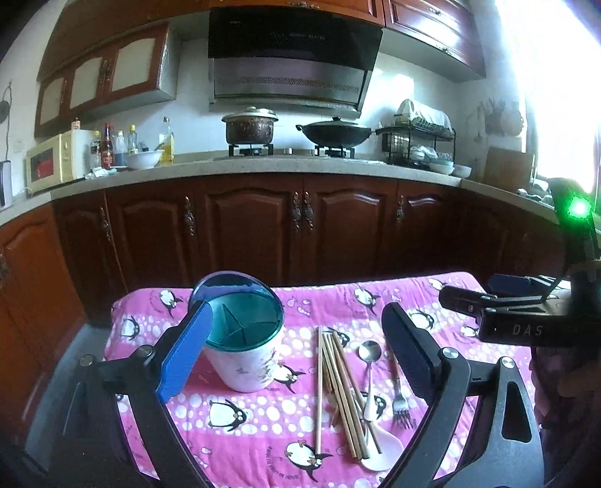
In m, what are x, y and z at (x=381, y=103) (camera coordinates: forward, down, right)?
(1.193, -0.901, 0.529)

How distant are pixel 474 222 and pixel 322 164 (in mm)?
747

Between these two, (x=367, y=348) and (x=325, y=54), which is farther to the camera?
(x=325, y=54)

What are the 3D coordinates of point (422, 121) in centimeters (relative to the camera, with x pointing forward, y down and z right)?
(107.7, -73.5, 73.6)

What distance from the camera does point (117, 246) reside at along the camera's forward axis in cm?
74.9

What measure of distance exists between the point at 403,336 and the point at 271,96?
132.6 centimetres

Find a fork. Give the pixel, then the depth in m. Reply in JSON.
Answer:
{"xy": [400, 398], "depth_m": 0.255}

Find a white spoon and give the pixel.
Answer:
[383, 447]

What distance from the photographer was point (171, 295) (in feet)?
1.287

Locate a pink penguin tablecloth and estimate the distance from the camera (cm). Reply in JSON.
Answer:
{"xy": [263, 409], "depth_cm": 24.9}

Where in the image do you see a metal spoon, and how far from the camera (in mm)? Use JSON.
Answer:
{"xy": [370, 360], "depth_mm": 330}

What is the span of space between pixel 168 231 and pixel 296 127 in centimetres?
78.3

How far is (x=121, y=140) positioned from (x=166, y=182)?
0.575 m

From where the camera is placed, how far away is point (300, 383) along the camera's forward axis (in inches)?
11.51

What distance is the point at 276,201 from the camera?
811 mm

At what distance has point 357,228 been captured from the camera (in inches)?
35.59

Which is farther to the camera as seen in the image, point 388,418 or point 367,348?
point 367,348

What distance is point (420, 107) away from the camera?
3.499ft

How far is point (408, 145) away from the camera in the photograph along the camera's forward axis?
112.6 centimetres

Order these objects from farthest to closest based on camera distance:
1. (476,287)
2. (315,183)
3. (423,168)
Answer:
1. (423,168)
2. (315,183)
3. (476,287)

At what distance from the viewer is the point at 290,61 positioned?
3.033ft
